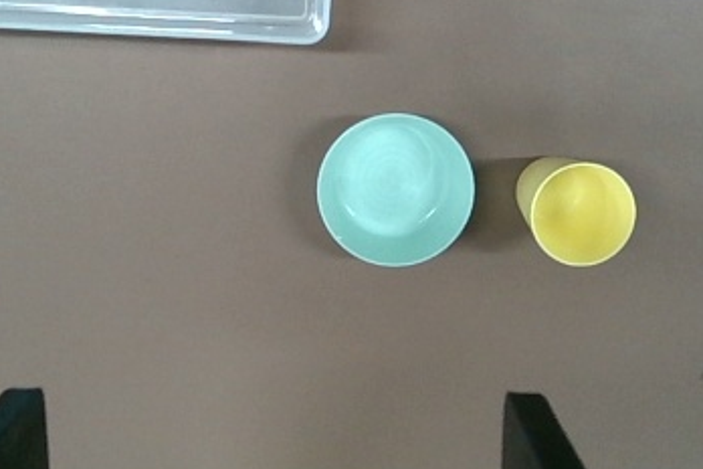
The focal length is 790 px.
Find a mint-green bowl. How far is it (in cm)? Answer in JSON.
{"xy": [394, 180], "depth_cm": 64.2}
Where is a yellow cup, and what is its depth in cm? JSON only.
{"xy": [574, 205], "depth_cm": 60.0}
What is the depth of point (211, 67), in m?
0.63
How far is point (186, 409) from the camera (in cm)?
67.2
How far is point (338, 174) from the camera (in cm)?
63.8
